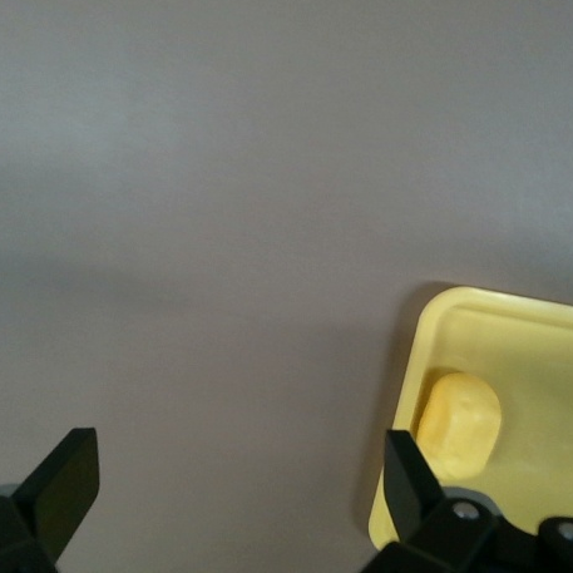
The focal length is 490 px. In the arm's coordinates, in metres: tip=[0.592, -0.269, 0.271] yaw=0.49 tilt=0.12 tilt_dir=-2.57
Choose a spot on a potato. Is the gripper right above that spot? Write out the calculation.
Potato: pixel (457, 423)
Going straight down, the gripper lands at: (297, 317)
Error right in the image ≈ 0.131 m
Error up in the image ≈ -0.080 m
Image right, in the arm's axes = (cos(yaw), sin(yaw)) = (cos(0.49), sin(0.49)) = (0.882, 0.471)
Image up, in the arm's axes = (-sin(yaw), cos(yaw)) = (-0.471, 0.882)
Move = error right * image right + error up * image up = 0.131 * (0.882, 0.471) + (-0.080) * (-0.471, 0.882) = (0.153, -0.009) m
Target = tip + move = (0.592, -0.269) + (0.153, -0.009) = (0.745, -0.278) m
Distance to move = sqrt(0.153^2 + (-0.009)^2) = 0.153 m
Lined up (within 0.02 m)? 0.153 >= 0.02, so no
